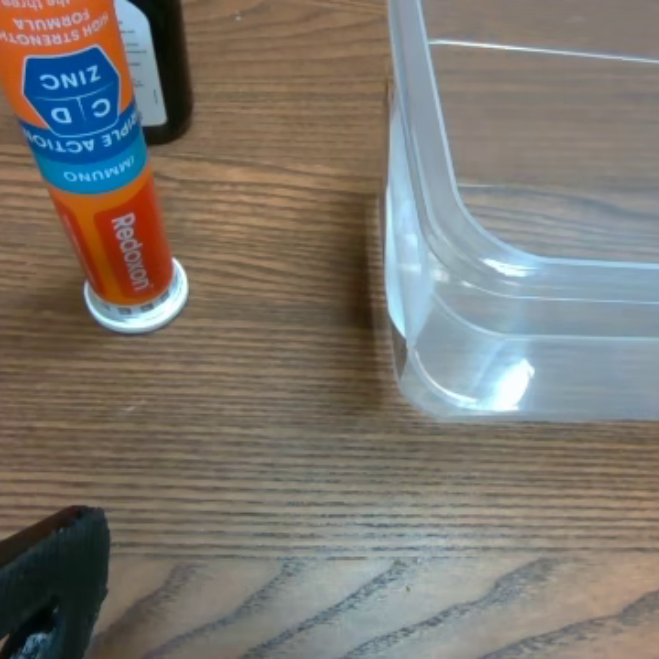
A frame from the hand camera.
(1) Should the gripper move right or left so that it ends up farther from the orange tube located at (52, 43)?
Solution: right
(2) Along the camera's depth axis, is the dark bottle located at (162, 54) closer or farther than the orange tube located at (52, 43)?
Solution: farther
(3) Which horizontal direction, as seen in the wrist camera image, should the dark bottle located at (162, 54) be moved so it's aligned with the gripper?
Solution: right
